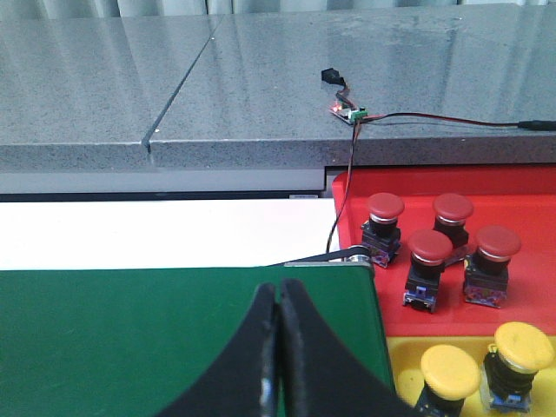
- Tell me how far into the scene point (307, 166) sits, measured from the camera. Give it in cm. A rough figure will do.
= 56
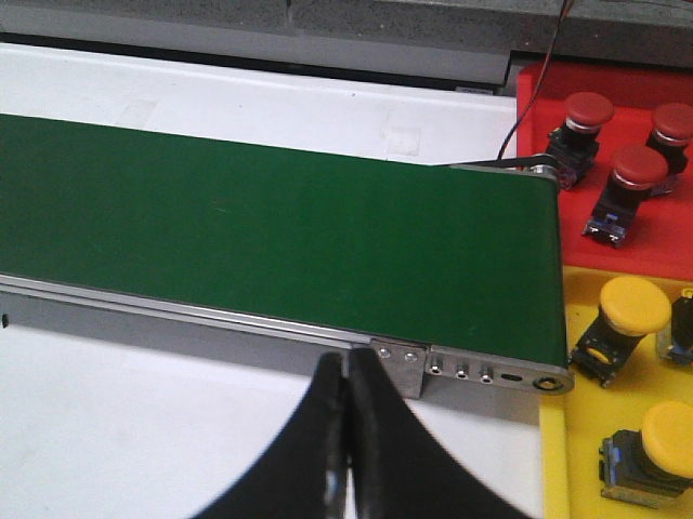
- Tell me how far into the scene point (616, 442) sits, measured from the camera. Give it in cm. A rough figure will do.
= 30
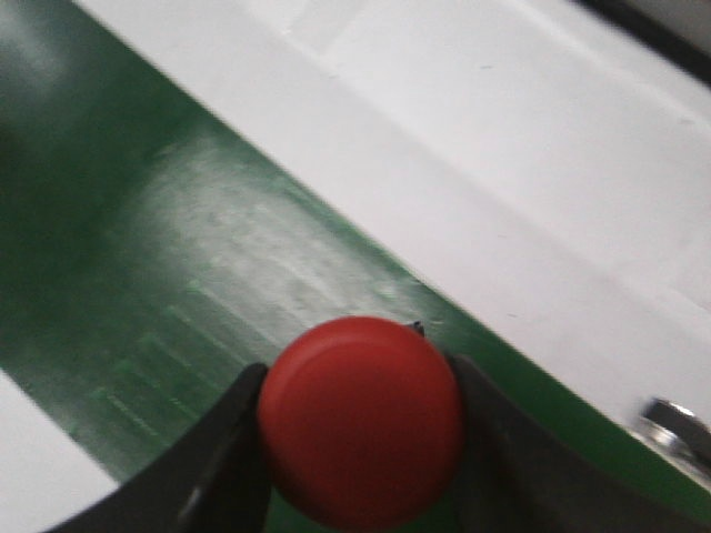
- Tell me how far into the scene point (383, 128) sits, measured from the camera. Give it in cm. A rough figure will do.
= 33
